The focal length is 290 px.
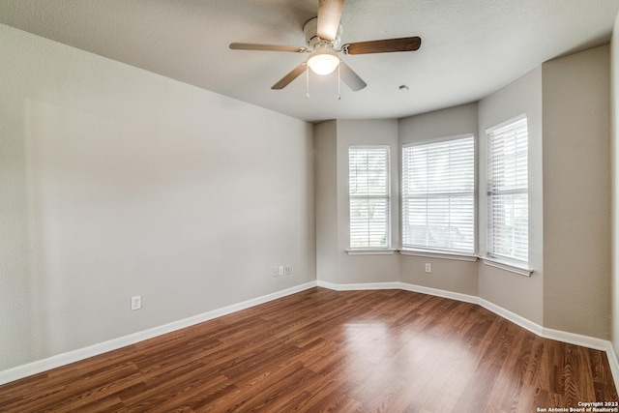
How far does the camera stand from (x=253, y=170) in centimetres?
374

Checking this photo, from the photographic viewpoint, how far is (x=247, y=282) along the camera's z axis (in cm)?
364

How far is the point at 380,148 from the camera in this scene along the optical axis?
4367 millimetres

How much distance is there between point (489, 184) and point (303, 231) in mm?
2529

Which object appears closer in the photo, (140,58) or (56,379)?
(56,379)

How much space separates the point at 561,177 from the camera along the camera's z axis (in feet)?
8.59

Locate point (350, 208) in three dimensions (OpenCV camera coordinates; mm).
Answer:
(625, 29, 4391)

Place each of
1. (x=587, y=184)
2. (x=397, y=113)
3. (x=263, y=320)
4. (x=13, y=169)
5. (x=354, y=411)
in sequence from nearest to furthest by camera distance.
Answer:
(x=354, y=411) < (x=13, y=169) < (x=587, y=184) < (x=263, y=320) < (x=397, y=113)

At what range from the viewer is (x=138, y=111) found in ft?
8.99

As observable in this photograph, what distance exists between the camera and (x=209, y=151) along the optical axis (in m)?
3.27

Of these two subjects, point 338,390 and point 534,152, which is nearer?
point 338,390

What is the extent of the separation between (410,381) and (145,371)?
6.58 ft

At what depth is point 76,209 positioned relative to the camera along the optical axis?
2398 mm

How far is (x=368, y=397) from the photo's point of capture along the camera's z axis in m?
1.92

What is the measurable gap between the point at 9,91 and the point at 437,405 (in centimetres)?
367

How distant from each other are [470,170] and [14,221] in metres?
4.57

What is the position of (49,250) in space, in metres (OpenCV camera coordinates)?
(-2.04, 0.34, 2.27)

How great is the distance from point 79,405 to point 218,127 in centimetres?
270

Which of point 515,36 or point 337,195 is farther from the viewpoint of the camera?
point 337,195

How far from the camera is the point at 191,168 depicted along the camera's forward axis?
10.2 feet

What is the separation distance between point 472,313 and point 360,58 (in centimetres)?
301

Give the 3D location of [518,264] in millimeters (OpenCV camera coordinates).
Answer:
(2204, 611, 3037)

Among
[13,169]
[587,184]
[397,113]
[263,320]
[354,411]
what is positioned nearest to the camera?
[354,411]
